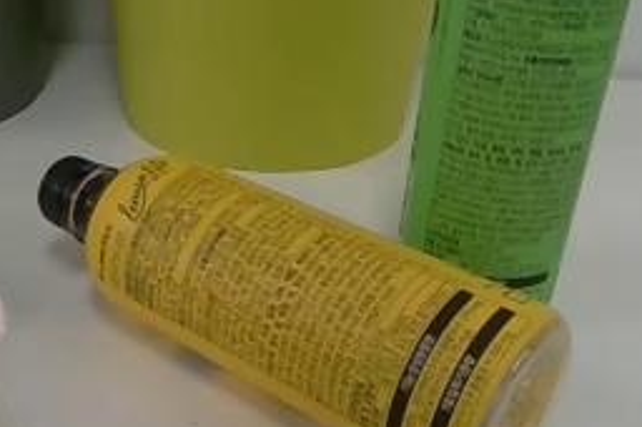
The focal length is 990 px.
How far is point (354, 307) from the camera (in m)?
0.294
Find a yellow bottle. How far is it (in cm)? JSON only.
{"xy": [455, 383], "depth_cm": 27.3}
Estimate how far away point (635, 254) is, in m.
0.435
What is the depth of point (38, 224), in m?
0.445
